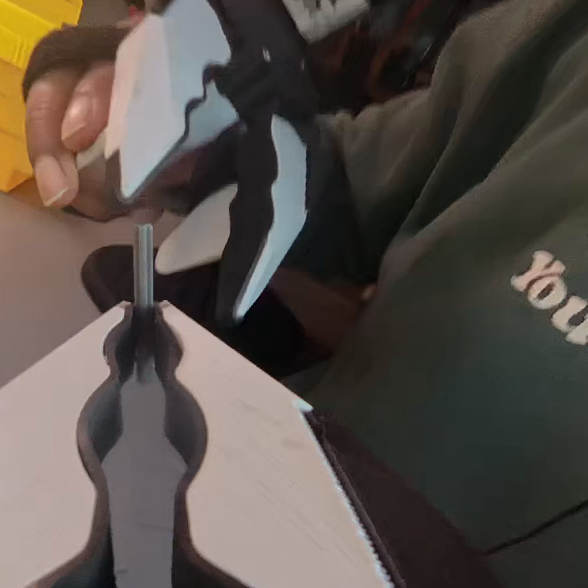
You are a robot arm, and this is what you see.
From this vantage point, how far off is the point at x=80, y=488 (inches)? 2.8 in
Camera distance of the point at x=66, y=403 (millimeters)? 88 mm
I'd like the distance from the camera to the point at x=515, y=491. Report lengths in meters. 0.216 m
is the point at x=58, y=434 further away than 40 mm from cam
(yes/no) yes
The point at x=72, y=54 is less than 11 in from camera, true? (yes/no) yes
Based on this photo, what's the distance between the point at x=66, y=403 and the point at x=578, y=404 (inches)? 7.6 in
